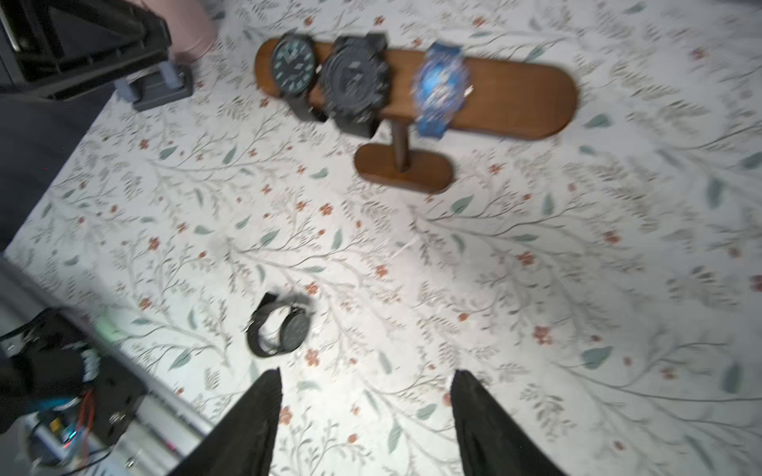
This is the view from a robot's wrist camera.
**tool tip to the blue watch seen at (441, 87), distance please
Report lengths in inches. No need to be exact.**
7 in

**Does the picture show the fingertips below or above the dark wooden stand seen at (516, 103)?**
Below

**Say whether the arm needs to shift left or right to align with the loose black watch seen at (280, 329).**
Left

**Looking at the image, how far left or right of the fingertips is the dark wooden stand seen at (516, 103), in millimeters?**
101 mm right

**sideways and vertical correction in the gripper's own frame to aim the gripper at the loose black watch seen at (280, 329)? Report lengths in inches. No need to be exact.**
4 in left and 5 in down

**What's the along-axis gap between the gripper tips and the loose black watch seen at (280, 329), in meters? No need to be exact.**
0.15 m

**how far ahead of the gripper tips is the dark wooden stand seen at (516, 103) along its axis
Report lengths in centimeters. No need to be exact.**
14 cm

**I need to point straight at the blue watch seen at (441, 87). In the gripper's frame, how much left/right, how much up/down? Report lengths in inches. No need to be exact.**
2 in right and 4 in up

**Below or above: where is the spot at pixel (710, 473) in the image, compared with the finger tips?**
Below

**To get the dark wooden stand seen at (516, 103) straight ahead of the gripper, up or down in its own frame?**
Up

